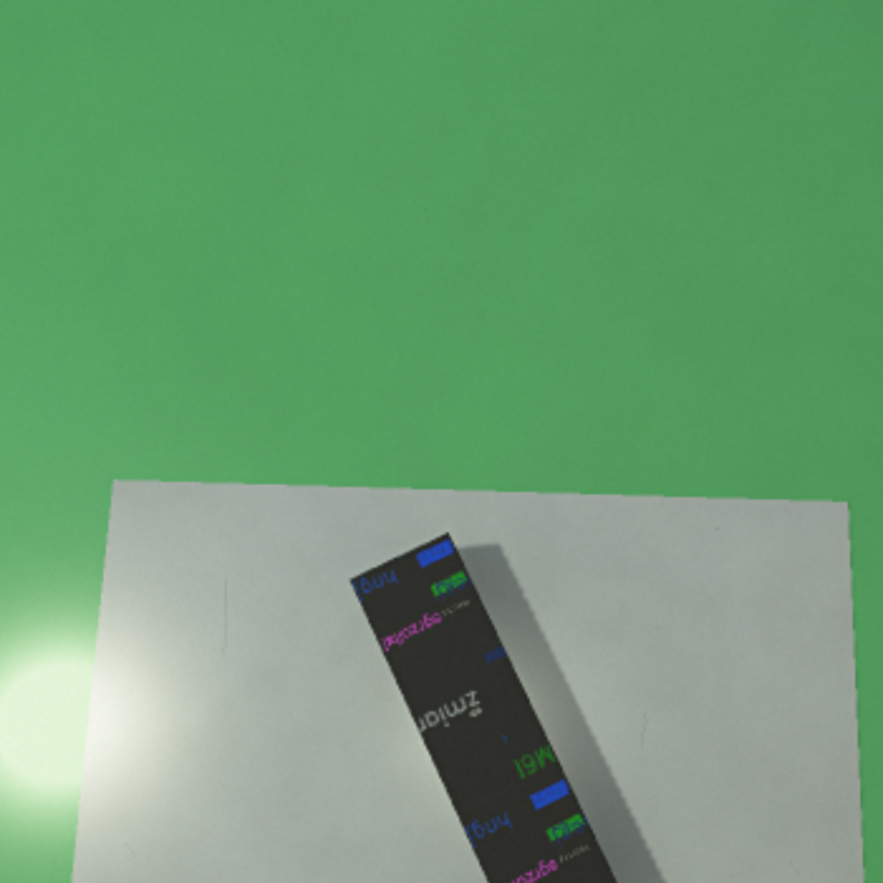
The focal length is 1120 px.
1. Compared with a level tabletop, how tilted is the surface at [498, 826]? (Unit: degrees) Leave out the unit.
0
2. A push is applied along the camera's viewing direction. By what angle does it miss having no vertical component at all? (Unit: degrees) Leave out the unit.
76
